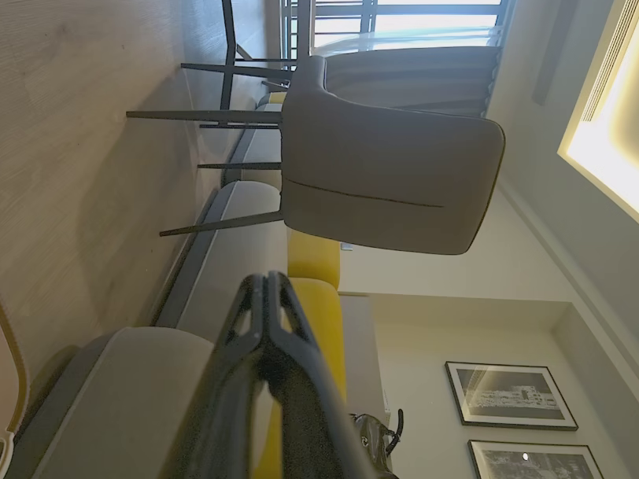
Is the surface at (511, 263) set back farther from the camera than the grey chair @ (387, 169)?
yes

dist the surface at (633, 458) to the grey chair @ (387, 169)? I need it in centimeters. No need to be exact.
It comes to 241 centimeters.

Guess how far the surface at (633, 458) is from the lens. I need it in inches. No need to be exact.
It's 87 inches away.

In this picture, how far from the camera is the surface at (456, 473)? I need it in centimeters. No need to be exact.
It's roughly 221 centimeters from the lens.

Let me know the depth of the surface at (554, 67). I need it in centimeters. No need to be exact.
Depth: 335 centimeters.

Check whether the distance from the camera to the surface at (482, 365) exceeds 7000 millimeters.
no

